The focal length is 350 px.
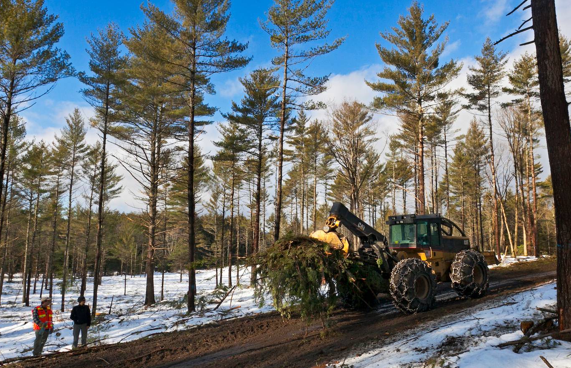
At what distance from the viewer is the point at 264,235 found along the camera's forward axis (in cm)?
3491

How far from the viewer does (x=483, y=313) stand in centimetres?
743

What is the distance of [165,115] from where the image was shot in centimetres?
1864

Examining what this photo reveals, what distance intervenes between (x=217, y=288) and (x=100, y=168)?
15697 mm

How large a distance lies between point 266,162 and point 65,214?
20639 mm

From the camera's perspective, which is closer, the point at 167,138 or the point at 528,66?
the point at 167,138

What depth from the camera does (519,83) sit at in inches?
959

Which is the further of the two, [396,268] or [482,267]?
[482,267]

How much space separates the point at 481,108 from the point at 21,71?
1054 inches

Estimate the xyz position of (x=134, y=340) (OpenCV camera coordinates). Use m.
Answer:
(-4.14, 4.35, 10.16)

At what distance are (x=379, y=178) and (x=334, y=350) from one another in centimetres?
3088

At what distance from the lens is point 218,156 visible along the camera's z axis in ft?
72.8

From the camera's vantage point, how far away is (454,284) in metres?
10.2

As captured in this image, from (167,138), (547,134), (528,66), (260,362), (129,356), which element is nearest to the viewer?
(547,134)

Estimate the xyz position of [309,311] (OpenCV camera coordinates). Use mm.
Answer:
(553, 2830, 7814)

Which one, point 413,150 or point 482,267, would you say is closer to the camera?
point 482,267

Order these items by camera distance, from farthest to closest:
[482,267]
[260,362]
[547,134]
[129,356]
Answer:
1. [482,267]
2. [129,356]
3. [260,362]
4. [547,134]

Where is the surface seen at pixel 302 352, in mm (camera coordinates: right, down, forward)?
(370, 3353, 6988)

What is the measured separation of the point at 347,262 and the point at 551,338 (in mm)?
4210

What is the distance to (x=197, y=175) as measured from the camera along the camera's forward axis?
24.3m

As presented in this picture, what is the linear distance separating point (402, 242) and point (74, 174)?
28.0 metres

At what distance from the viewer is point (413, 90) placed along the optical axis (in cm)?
2070

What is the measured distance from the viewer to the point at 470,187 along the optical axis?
38195mm
